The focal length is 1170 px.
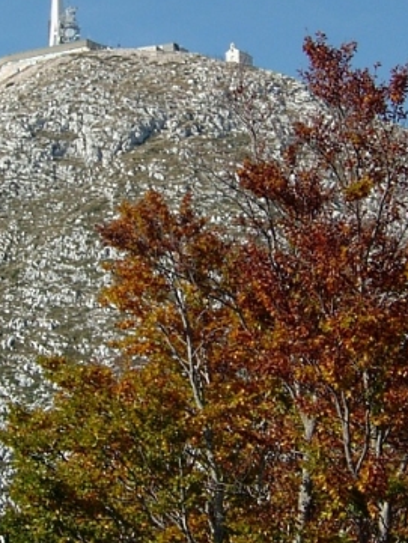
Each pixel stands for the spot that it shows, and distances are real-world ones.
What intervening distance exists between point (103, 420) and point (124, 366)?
438 cm

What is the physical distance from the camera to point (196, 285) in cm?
1985

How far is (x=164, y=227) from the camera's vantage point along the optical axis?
20.1 metres

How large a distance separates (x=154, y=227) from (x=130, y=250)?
566mm

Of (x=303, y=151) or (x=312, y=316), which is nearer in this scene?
(x=312, y=316)

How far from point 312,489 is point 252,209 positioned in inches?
181

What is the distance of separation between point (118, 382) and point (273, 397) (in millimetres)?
2711

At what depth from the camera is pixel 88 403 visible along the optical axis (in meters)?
18.9

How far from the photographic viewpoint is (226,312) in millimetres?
20583

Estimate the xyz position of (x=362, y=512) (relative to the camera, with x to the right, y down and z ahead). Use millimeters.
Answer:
(2191, 3356, 16730)

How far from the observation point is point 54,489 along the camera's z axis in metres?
18.2

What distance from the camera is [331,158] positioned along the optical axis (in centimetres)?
1895

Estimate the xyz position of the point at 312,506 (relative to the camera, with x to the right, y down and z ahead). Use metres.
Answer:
(1.69, 3.69, 18.82)

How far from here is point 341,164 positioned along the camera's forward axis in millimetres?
19135

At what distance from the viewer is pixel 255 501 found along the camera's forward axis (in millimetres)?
19276

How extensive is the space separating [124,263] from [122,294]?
2.13ft

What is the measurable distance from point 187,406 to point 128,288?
238 cm

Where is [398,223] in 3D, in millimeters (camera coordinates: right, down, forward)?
(3074, -770, 18909)

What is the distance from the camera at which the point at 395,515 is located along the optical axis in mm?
18062
